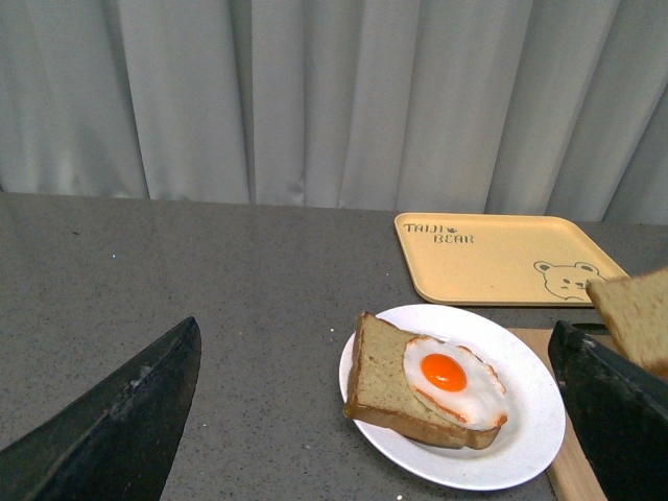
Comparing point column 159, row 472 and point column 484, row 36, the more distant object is point column 484, row 36.
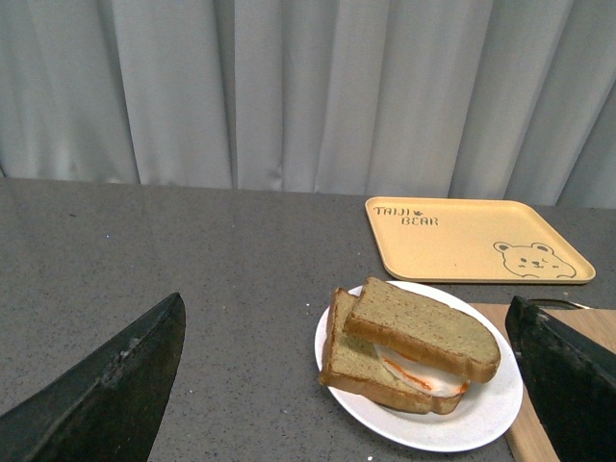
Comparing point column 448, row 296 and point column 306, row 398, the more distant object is point column 448, row 296.
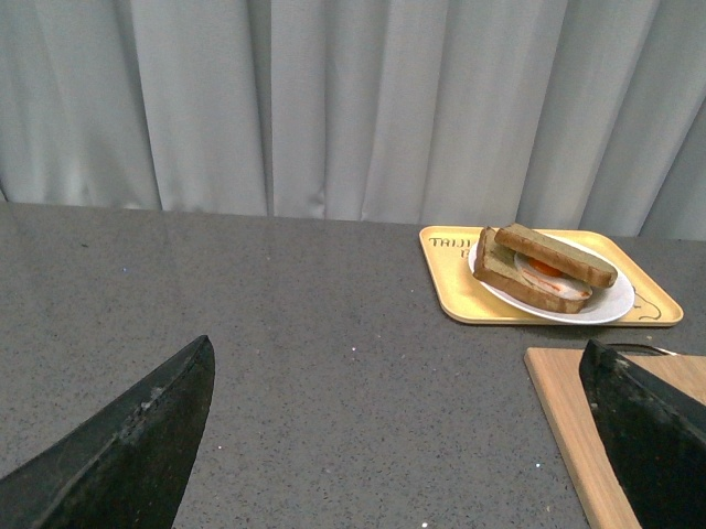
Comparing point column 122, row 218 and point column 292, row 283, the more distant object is point column 122, row 218.
